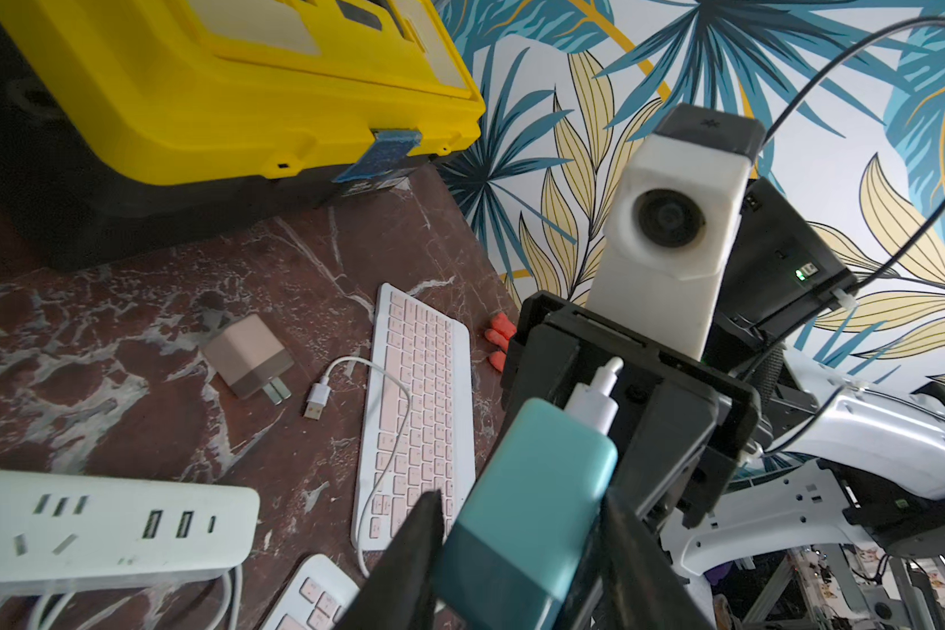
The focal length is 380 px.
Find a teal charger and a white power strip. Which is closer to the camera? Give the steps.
Teal charger: at (510, 555), depth ≈ 7.7 cm
White power strip: at (67, 534), depth ≈ 17.5 cm
Compare the depths: 7.7 < 17.5
Answer: teal charger
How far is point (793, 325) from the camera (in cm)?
20.9
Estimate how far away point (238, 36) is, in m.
0.18
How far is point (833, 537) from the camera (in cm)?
36.1
